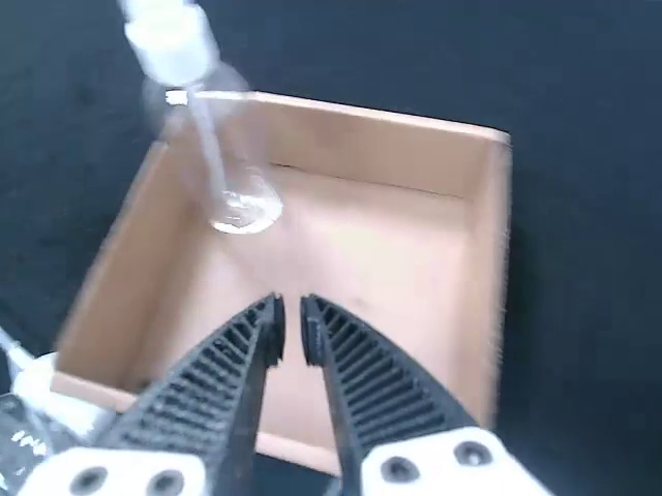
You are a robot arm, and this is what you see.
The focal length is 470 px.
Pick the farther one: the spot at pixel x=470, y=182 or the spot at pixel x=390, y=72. The spot at pixel x=390, y=72, it's more distant.
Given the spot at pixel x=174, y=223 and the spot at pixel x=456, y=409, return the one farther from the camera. My answer is the spot at pixel x=174, y=223.
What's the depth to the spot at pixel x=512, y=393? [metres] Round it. Somewhere near 0.21 m.
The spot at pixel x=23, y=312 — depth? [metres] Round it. That's 0.25 m.
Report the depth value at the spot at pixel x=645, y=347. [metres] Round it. 0.22 m from the camera.
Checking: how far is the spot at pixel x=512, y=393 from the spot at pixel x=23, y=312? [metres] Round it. 0.25 m
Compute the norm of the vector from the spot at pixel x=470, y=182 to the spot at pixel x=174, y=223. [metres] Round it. About 0.16 m, straight-line.
